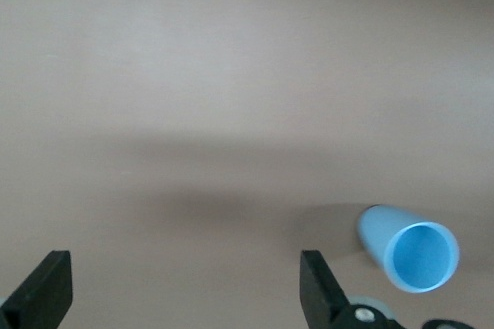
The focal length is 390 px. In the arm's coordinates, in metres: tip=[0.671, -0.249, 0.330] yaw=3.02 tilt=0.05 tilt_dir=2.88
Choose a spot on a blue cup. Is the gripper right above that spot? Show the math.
Blue cup: at (413, 248)
Where the gripper would land: (191, 135)
Error right in the picture ≈ 0.271 m
Error up in the picture ≈ -0.141 m
Picture right, in the arm's axes = (cos(yaw), sin(yaw)) = (cos(3.02), sin(3.02)) = (-0.993, 0.121)
Picture up, in the arm's axes = (-sin(yaw), cos(yaw)) = (-0.121, -0.993)
Move = error right × picture right + error up × picture up = 0.271 × (-0.993, 0.121) + (-0.141) × (-0.121, -0.993) = (-0.252, 0.173) m
New position = tip + move = (0.671, -0.249) + (-0.252, 0.173) = (0.419, -0.076) m
Distance to move = √((-0.252)² + 0.173²) = 0.306 m
Lined up (within 0.02 m)? 0.306 ≥ 0.02, so no
